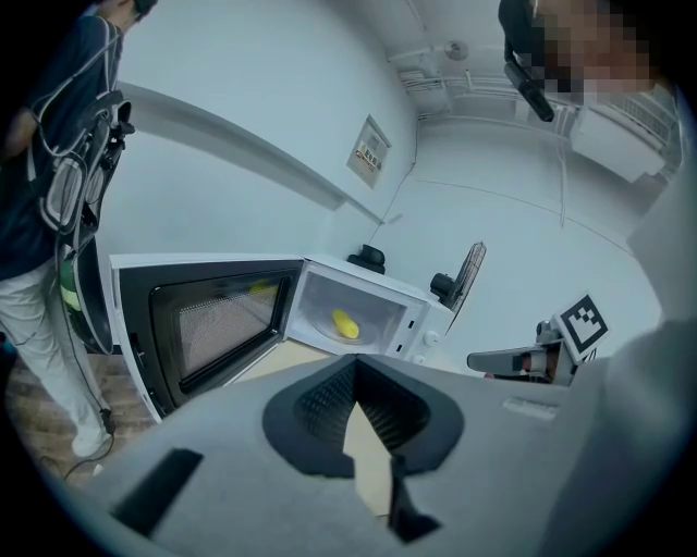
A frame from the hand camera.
Depth comparison between point 260,224 and point 476,215: which is farther?

point 476,215

camera to point 244,213 longer than camera to point 466,177?

No

Point 433,187 to point 338,217, how far? (in feet) Digits only.

4

Say which is nearer to the lens: point 433,187 or point 261,221.

point 261,221

Estimate the distance from the camera to point 338,217. (in feet) Digits only.

5

Straight-line distance, point 260,224 to point 466,177? (in feet) Digits only.

7

